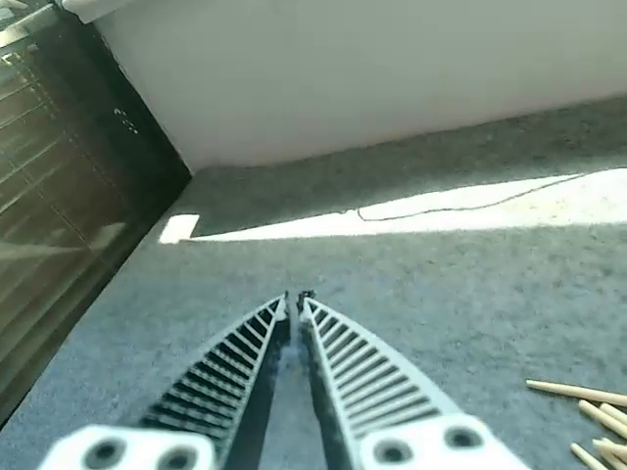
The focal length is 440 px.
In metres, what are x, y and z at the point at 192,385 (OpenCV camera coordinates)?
(-0.025, 0.031, 0.092)

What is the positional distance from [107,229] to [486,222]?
483 mm

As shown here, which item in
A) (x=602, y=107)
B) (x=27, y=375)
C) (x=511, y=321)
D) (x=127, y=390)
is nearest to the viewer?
(x=511, y=321)

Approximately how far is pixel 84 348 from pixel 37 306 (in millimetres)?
113

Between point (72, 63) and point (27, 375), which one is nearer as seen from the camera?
point (27, 375)

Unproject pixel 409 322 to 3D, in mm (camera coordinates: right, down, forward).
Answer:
(72, 66, 331)

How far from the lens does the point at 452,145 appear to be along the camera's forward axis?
1.582 feet

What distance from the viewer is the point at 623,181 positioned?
35.2cm

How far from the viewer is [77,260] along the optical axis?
57.2 cm

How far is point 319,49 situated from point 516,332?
352mm

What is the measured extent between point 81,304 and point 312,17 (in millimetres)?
448

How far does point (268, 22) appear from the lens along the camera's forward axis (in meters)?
0.479

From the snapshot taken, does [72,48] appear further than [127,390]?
Yes

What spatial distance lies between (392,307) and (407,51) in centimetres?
27.4

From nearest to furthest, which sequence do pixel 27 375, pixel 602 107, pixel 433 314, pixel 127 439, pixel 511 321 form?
pixel 127 439
pixel 511 321
pixel 433 314
pixel 602 107
pixel 27 375

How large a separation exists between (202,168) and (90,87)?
0.183 metres

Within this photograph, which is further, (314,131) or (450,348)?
(314,131)

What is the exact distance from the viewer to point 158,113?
623mm

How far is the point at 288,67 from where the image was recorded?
0.511 m

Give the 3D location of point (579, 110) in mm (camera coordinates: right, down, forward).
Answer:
(266, -124, 442)

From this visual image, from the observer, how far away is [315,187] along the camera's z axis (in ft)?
1.734

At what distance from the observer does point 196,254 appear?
0.520 m

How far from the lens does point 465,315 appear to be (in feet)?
1.037
